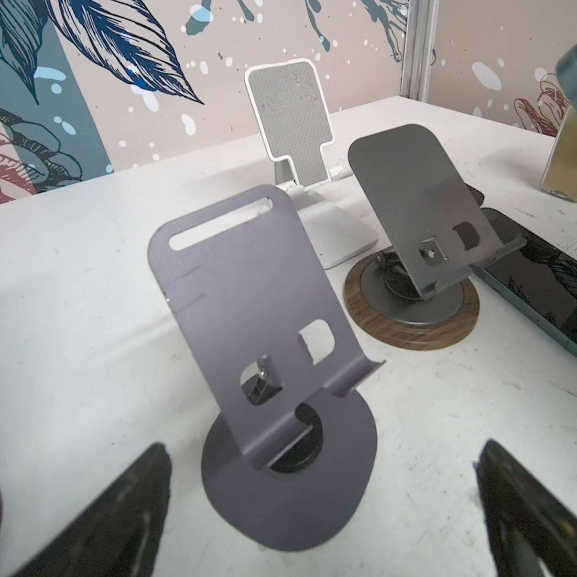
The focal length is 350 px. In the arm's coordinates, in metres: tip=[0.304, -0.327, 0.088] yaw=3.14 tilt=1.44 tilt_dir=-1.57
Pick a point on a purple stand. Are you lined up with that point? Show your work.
Purple stand: at (254, 302)
Where the gripper would land if lowered vertically: (324, 567)
Error right in the image: about -0.024 m
Error up in the image: about 0.050 m
Image right, in the arm's axes = (cos(yaw), sin(yaw)) = (cos(3.14), sin(3.14)) = (-1.000, 0.002)
Image up, in the arm's axes = (-sin(yaw), cos(yaw)) = (-0.002, -1.000)
Move = error right * image right + error up * image up = -0.024 * (-1.000, 0.002) + 0.050 * (-0.002, -1.000) = (0.024, -0.050) m
Target = tip + move = (0.304, -0.327) + (0.024, -0.050) = (0.328, -0.377) m
Distance to move = sqrt(0.024^2 + (-0.050)^2) = 0.055 m
Lined up (within 0.02 m)? 0.055 >= 0.02, so no
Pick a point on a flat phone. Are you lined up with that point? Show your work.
Flat phone: at (565, 284)
Where the gripper would land if lowered vertically: (324, 567)
Error right in the image: about 0.175 m
Error up in the image: about 0.145 m
Image right, in the arm's axes = (cos(yaw), sin(yaw)) = (cos(3.14), sin(3.14)) = (-1.000, 0.002)
Image up, in the arm's axes = (-sin(yaw), cos(yaw)) = (-0.002, -1.000)
Move = error right * image right + error up * image up = 0.175 * (-1.000, 0.002) + 0.145 * (-0.002, -1.000) = (-0.175, -0.145) m
Target = tip + move = (0.304, -0.327) + (-0.175, -0.145) = (0.129, -0.472) m
Distance to move = sqrt((-0.175)^2 + (-0.145)^2) = 0.227 m
Lined up (within 0.02 m)? 0.227 >= 0.02, so no
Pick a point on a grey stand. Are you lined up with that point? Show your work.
Grey stand: at (413, 204)
Where the gripper would land if lowered vertically: (324, 567)
Error right in the image: about 0.056 m
Error up in the image: about 0.137 m
Image right, in the arm's axes = (cos(yaw), sin(yaw)) = (cos(3.14), sin(3.14)) = (-1.000, 0.002)
Image up, in the arm's axes = (-sin(yaw), cos(yaw)) = (-0.002, -1.000)
Move = error right * image right + error up * image up = 0.056 * (-1.000, 0.002) + 0.137 * (-0.002, -1.000) = (-0.056, -0.137) m
Target = tip + move = (0.304, -0.327) + (-0.056, -0.137) = (0.248, -0.464) m
Distance to move = sqrt((-0.056)^2 + (-0.137)^2) = 0.148 m
Lined up (within 0.02 m)? 0.148 >= 0.02, so no
